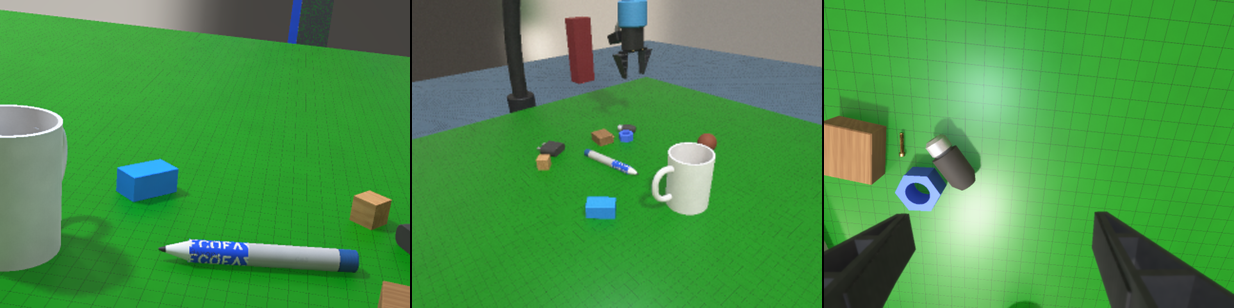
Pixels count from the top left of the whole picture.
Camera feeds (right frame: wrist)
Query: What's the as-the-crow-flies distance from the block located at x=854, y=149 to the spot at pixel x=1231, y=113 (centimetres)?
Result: 28.5 centimetres
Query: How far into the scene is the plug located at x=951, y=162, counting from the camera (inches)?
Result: 7.9 inches
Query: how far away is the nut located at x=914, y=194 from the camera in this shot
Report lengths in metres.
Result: 0.227 metres
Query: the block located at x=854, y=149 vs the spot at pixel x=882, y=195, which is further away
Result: the spot at pixel x=882, y=195
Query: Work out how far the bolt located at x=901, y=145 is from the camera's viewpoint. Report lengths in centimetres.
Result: 21.5 centimetres
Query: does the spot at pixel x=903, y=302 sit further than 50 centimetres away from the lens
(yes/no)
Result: no
